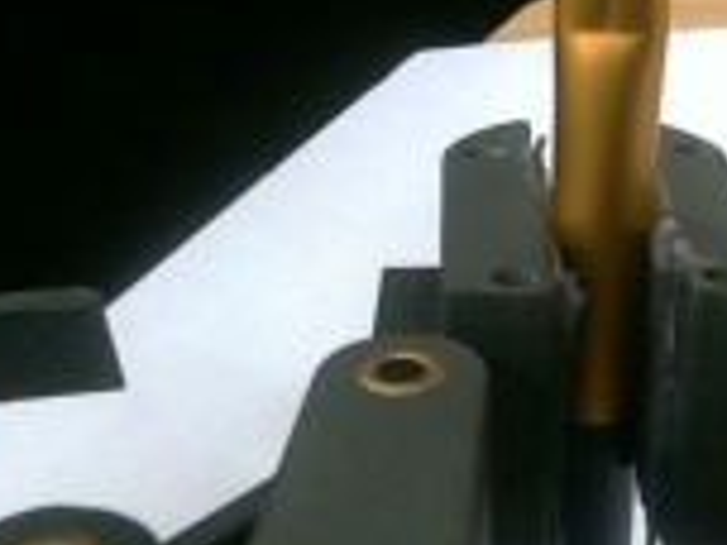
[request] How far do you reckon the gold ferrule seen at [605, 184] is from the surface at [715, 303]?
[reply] 18 millimeters
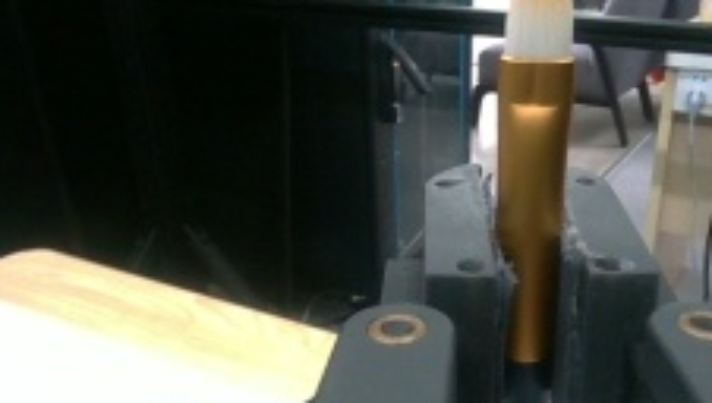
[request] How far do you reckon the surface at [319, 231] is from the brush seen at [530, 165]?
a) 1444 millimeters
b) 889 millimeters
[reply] a
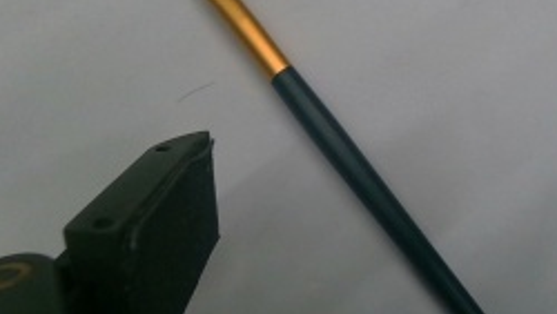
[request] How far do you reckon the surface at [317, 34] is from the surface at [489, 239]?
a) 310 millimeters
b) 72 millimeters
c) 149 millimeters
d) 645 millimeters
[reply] b
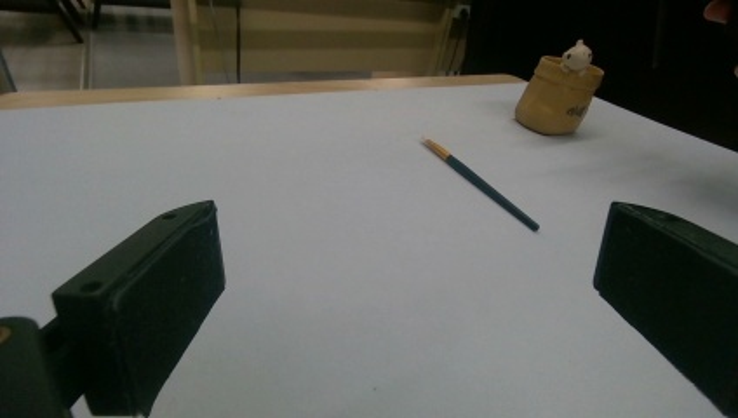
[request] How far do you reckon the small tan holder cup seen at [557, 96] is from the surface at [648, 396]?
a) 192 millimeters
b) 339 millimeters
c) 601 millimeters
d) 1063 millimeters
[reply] b
